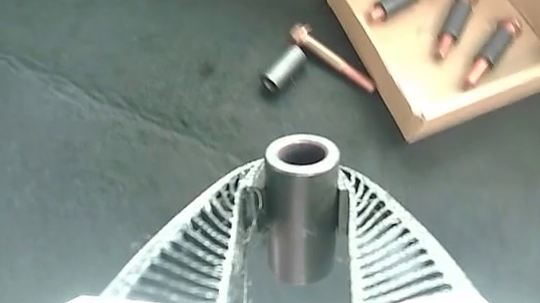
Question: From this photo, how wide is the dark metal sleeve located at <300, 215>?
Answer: 19 mm

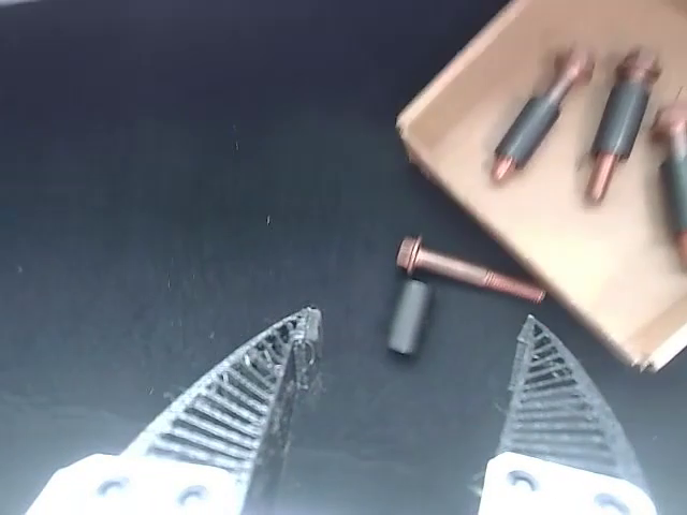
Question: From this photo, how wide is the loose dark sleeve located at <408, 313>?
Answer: 14 mm

